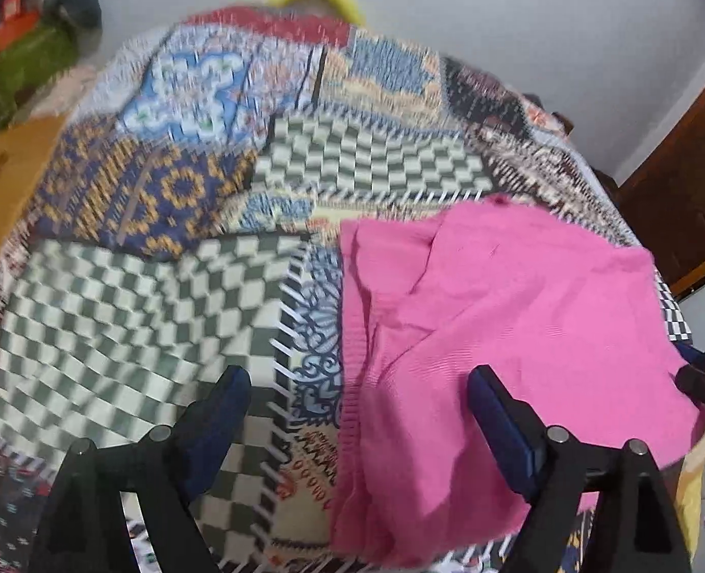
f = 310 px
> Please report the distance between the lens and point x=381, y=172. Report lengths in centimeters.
26.2 cm
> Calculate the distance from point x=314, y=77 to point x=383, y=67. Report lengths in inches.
4.6 in
